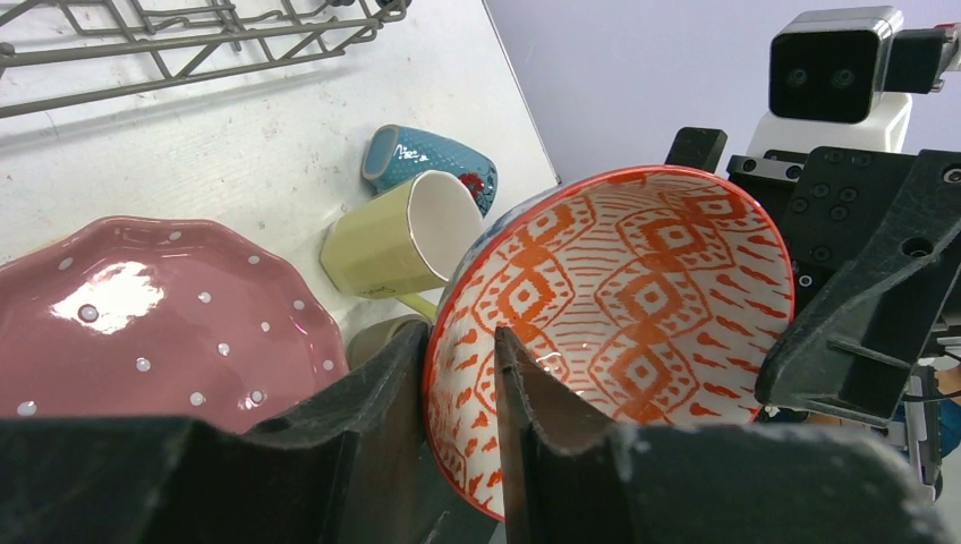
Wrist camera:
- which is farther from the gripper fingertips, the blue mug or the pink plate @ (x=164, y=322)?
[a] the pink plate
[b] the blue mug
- [b] the blue mug
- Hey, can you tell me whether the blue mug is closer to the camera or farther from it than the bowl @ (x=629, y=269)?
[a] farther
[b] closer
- [a] farther
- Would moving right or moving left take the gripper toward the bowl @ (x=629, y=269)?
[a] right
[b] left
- [a] right
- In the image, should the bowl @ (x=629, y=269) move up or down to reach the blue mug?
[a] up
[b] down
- [a] up
